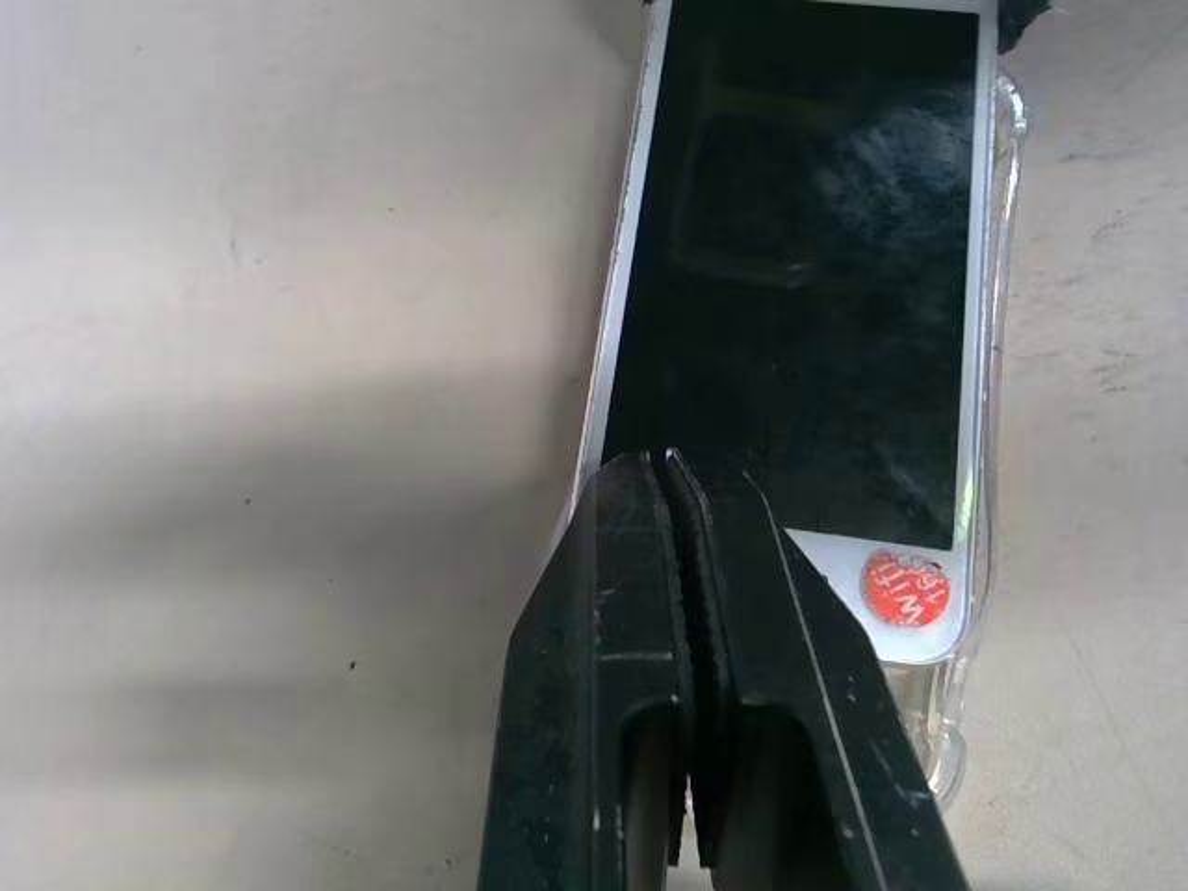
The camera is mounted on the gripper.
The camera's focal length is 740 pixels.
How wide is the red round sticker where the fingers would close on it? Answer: 0.011 m
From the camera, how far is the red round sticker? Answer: 0.096 m
